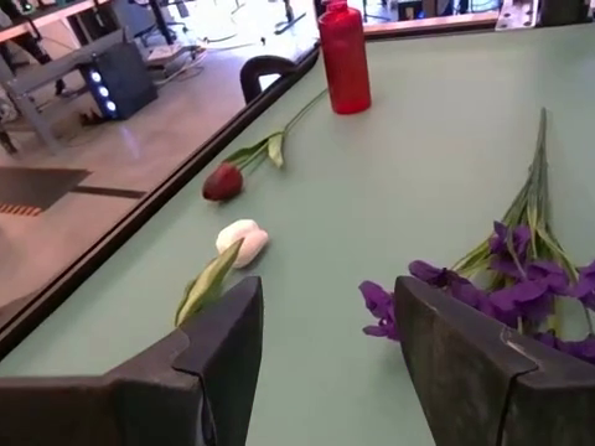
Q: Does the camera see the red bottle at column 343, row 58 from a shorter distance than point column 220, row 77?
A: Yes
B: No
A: A
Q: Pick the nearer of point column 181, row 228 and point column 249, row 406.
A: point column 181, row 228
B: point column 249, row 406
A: B
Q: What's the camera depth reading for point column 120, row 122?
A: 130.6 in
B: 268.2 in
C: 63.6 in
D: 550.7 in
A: A
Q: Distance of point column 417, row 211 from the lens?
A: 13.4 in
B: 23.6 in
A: A
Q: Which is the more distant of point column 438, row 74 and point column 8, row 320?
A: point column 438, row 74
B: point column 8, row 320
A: A
